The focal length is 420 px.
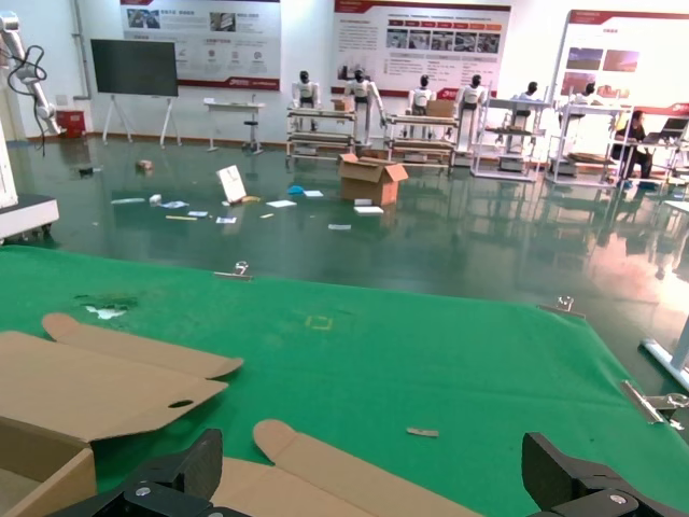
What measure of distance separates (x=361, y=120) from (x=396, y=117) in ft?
1.620

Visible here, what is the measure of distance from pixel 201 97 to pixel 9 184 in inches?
162.67

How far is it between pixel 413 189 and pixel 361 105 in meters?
1.595

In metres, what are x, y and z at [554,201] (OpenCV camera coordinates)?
(2.394, -0.683, 4.826)

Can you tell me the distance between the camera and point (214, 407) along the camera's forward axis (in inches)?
18.55

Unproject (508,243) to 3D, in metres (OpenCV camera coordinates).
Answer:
(1.350, -0.145, 3.513)

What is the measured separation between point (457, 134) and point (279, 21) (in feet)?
9.606

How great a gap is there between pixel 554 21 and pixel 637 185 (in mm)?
2421

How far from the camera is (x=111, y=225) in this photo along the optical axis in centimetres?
341.7

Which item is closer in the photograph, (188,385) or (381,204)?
(188,385)

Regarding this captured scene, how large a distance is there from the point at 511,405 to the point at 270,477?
0.970 ft

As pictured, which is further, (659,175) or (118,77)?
(118,77)

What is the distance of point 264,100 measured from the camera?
6.249m

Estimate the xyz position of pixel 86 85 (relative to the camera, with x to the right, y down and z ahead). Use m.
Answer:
(-4.035, -2.725, 6.469)

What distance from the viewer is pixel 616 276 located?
3.007m

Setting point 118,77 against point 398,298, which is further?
point 118,77

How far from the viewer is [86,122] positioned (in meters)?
6.743

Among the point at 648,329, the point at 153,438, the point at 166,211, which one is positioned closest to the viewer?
the point at 153,438

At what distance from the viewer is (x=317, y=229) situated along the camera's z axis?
3.627m

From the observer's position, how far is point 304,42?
5900 millimetres

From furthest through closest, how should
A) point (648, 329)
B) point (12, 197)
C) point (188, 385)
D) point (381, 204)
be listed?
1. point (381, 204)
2. point (12, 197)
3. point (648, 329)
4. point (188, 385)

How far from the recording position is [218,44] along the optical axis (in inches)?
237.47

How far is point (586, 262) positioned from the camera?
10.625ft
